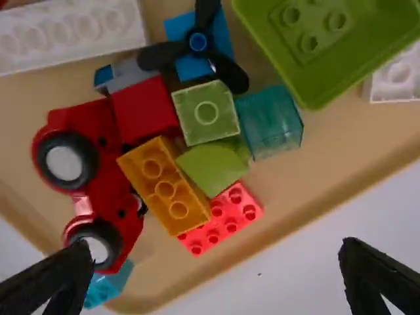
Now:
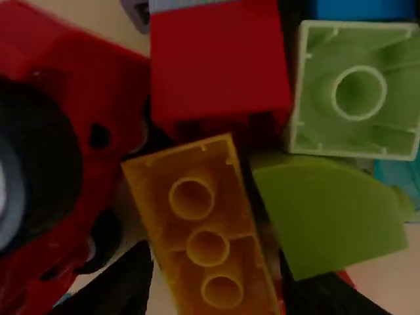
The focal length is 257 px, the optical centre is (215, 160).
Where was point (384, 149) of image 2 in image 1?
[226, 132]
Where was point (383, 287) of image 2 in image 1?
[274, 197]
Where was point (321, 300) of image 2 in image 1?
on the gripper
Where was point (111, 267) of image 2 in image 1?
on the gripper
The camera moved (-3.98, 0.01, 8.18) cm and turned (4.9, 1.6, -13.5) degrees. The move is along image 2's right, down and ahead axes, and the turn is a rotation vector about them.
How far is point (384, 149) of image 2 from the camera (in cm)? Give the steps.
Match in image 1: (226, 132)
Lens distortion: small
With the camera's turn undone = (226, 132) rotated by (-4.9, -1.6, 13.5) degrees = (222, 156)
Parallax in x = 222 - 384 = -162 px
Pixels from centre = 222 - 215 = 7 px
Depth = (focal length · move right - pixels from centre · move ahead) / parallax = (257 · (-3.98) - 7 · 8.18) / (-162) = (-1022.86 - 57.26) / (-162) = -1080.12 / (-162) = 6.7 cm
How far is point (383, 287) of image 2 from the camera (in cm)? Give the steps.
Match in image 1: (274, 197)
Lens distortion: small
With the camera's turn undone = (274, 197) rotated by (-4.9, -1.6, 13.5) degrees = (255, 231)
Parallax in x = 255 - 383 = -128 px
Pixels from centre = 255 - 215 = 40 px
Depth = (focal length · move right - pixels from centre · move ahead) / parallax = (257 · (-3.98) - 40 · 8.18) / (-128) = (-1022.86 - 327.2) / (-128) = -1350.06 / (-128) = 10.5 cm
